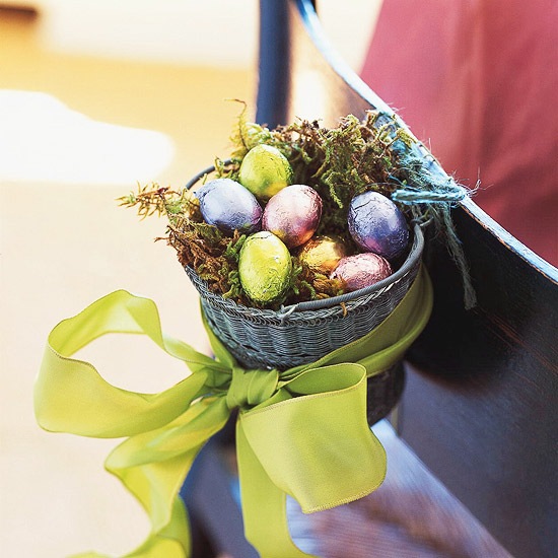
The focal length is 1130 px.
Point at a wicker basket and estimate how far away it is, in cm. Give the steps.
Position in the image: (312, 325)
Edge pixels: (209, 325), (377, 325)
Size in pixels = 377 - 209 = 168 px
True size ≈ 8.0 cm
Depth = focal length · true size / size in pixels = 1130 · 8.0 / 168 = 53.8 cm
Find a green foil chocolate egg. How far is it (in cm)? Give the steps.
Position in the image: (265, 267)
Edge pixels: (263, 230), (266, 302)
Size in pixels = √((266 - 263)² + (302 - 230)²) = 72 px
True size ≈ 3.3 cm
Depth = focal length · true size / size in pixels = 1130 · 3.3 / 72 = 51.8 cm
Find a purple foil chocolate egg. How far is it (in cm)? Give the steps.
Position in the image: (377, 224)
Edge pixels: (355, 196), (400, 254)
Size in pixels = √((400 - 355)² + (254 - 196)²) = 73 px
True size ≈ 3.5 cm
Depth = focal length · true size / size in pixels = 1130 · 3.5 / 73 = 54.2 cm
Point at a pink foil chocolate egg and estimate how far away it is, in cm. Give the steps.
Position in the image: (293, 214)
Edge pixels: (277, 235), (311, 188)
Size in pixels = √((311 - 277)² + (235 - 188)²) = 58 px
True size ≈ 2.8 cm
Depth = focal length · true size / size in pixels = 1130 · 2.8 / 58 = 54.6 cm
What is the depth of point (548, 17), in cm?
69.1
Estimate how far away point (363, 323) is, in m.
0.537
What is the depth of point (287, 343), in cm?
53.9
